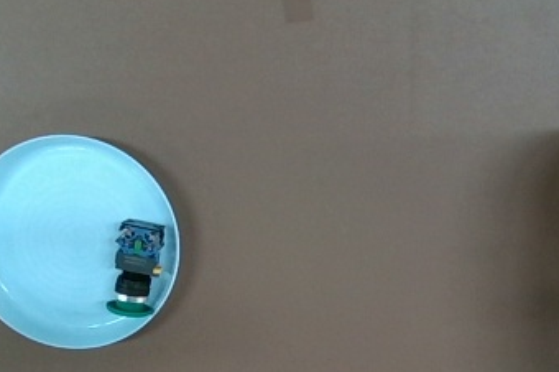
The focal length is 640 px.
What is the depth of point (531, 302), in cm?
56.5
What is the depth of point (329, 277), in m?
0.560
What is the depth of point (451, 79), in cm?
52.7
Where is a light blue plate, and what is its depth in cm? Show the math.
Position in the image: (45, 211)
Edges: (70, 135), (70, 348)
Span in the image = 348 - 135 = 213 px
Real span: about 18.4 cm
Distance = focal length * real span / span in the image = 640 * 18.4 / 213 = 55.3 cm
